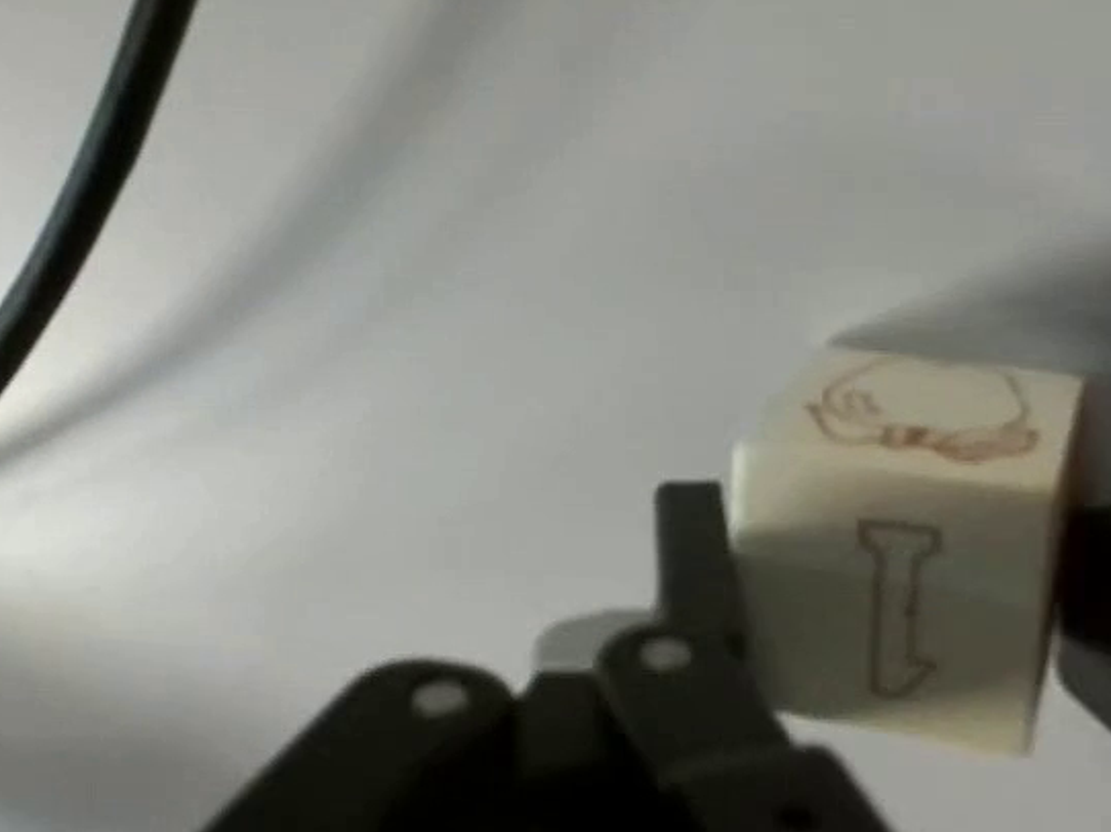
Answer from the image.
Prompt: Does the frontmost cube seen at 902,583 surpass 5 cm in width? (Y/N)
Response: N

